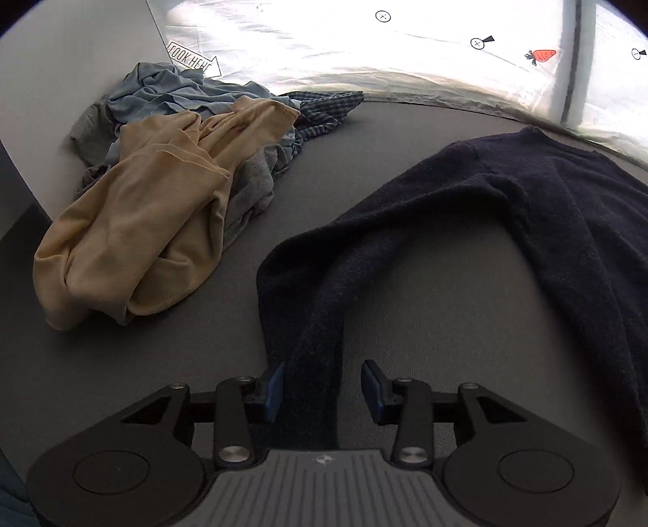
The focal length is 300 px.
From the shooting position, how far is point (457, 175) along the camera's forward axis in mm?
289

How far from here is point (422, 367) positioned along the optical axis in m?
0.184

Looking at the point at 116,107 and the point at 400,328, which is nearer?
the point at 400,328

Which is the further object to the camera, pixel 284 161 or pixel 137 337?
pixel 284 161

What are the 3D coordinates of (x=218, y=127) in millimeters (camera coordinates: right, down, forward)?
(-101, -161, 245)

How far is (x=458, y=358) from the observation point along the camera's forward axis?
0.184 metres

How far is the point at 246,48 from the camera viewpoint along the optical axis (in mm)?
457

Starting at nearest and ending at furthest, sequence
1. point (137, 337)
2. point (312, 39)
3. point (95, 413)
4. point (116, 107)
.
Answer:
point (95, 413)
point (137, 337)
point (116, 107)
point (312, 39)

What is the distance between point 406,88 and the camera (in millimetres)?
496

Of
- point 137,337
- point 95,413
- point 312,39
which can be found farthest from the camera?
point 312,39

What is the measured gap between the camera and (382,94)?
506 millimetres

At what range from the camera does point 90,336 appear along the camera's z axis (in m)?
0.227

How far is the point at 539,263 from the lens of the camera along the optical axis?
21.5 centimetres

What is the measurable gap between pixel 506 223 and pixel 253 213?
10.12 inches

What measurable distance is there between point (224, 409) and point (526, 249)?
0.900 ft

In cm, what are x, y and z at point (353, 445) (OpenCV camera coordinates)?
(1.6, 8.3, 15.4)

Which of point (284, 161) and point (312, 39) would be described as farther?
point (312, 39)

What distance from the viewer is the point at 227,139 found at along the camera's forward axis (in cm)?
25.4

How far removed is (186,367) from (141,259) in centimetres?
8.8

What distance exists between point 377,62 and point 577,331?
1.956 feet

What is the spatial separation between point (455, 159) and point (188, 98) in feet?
1.116

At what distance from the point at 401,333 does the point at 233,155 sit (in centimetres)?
21.7

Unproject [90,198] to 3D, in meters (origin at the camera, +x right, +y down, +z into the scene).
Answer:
(-0.236, -0.099, 0.225)
